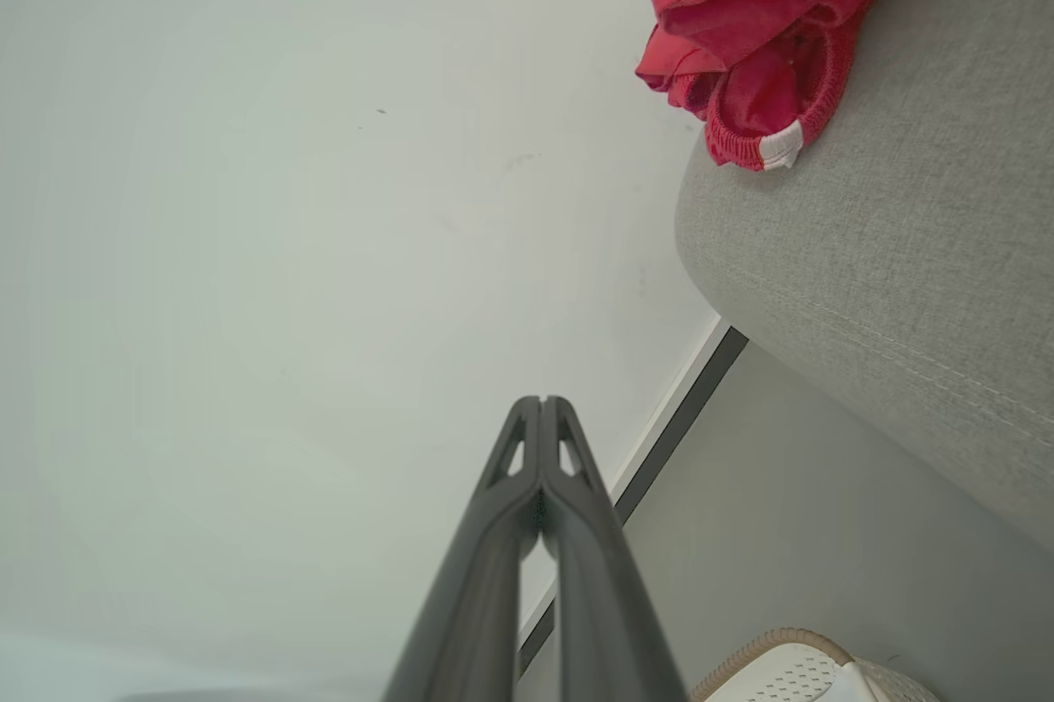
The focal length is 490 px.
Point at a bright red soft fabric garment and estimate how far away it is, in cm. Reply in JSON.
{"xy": [747, 58], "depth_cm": 24.2}
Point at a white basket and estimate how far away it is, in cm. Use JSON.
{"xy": [792, 668], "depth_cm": 38.9}
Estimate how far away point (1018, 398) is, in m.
0.155
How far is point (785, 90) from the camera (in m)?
0.247
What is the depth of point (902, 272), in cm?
19.2
